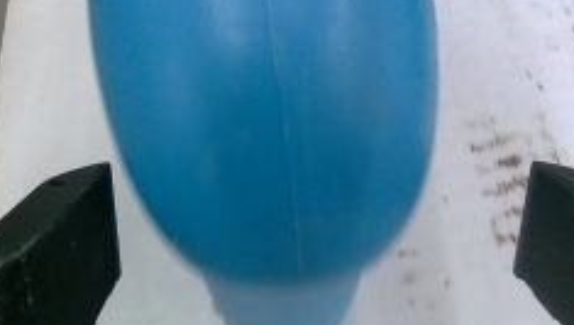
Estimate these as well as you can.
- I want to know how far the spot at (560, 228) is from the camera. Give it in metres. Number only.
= 0.090
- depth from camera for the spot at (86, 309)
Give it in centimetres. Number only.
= 8.5
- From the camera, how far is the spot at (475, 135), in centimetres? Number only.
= 24.7
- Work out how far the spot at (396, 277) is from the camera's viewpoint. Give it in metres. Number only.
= 0.220
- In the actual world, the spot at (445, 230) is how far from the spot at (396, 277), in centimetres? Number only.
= 3.0
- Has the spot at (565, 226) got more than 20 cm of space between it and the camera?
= No
